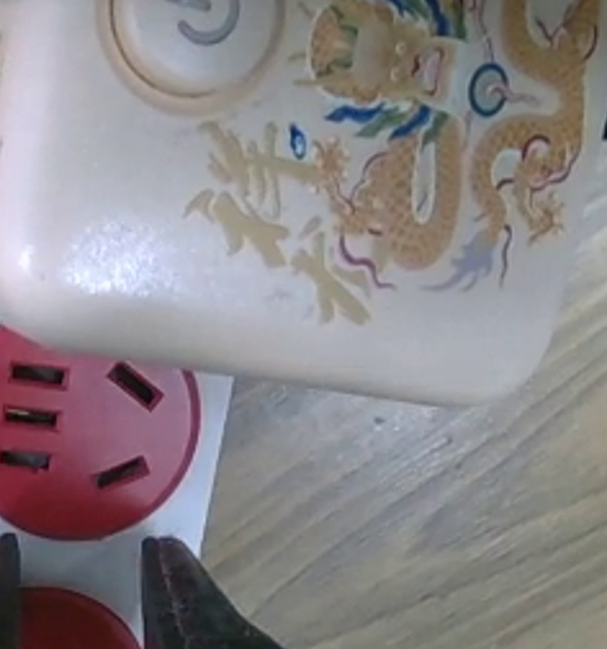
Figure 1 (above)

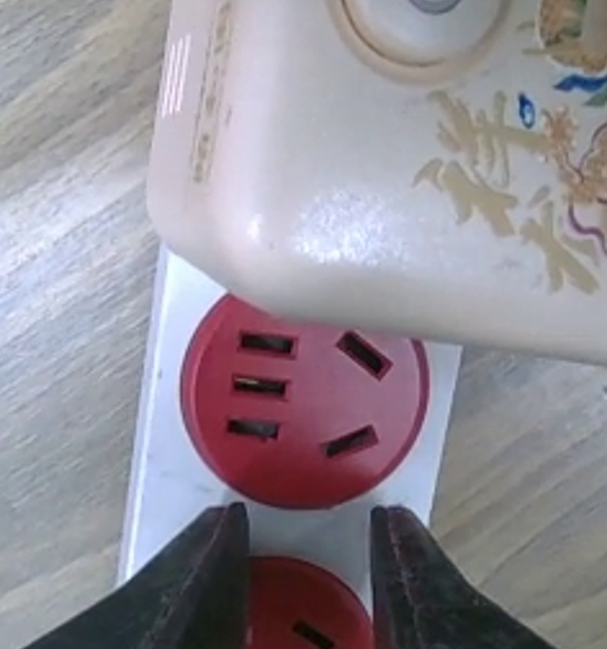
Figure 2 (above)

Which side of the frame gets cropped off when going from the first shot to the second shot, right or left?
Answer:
Right
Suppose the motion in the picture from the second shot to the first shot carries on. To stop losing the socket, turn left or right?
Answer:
Left
